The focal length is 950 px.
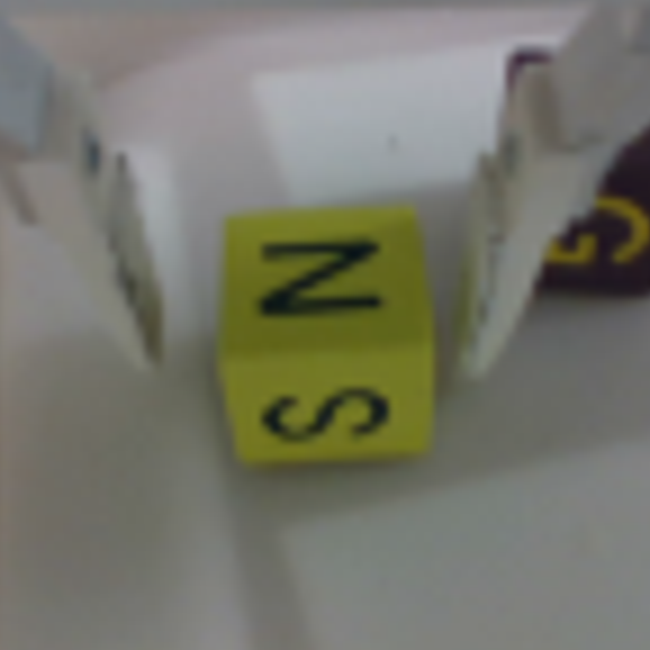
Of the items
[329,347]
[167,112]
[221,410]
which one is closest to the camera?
[329,347]

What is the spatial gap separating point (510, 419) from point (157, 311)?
7.5 centimetres

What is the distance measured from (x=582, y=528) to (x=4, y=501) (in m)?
0.103

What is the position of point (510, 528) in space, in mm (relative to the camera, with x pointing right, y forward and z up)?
(32, 167, -36)

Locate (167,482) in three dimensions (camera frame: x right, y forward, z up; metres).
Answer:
(-0.029, 0.174, -0.029)

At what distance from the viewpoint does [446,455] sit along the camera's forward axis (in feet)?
0.577

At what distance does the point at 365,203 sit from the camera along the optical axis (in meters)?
0.217

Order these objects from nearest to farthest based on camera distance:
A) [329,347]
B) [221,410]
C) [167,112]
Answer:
[329,347] → [221,410] → [167,112]

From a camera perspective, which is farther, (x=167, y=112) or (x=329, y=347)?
(x=167, y=112)

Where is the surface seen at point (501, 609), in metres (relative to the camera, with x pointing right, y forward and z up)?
(0.029, 0.158, -0.047)

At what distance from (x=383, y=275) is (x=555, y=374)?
0.158ft

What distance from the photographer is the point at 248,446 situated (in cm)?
16.8

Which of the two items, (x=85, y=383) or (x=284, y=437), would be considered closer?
(x=284, y=437)

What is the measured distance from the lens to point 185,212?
216 mm

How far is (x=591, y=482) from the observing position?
6.76 inches

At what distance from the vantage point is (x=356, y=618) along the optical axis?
15.8 cm

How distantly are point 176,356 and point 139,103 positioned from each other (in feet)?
0.265

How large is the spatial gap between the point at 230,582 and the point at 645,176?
100 millimetres

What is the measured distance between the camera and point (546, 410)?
0.595 feet

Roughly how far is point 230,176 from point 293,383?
8.3 centimetres

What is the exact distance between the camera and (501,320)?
18.2 centimetres

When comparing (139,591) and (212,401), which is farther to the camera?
(212,401)

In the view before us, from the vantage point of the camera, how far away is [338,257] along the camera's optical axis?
16.2 centimetres
